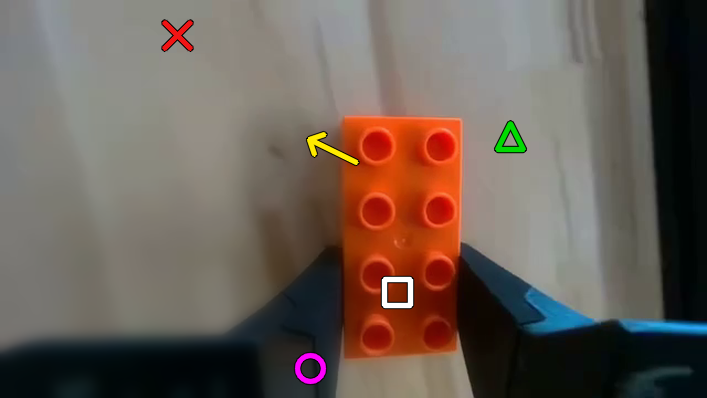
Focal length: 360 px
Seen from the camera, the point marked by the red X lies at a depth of 10.3 cm.
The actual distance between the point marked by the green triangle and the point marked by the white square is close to 7.2 cm.
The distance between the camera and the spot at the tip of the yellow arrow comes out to 11.3 cm.
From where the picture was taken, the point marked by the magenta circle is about 6.3 cm away.
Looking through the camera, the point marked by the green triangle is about 12.6 cm away.
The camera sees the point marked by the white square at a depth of 9.2 cm.
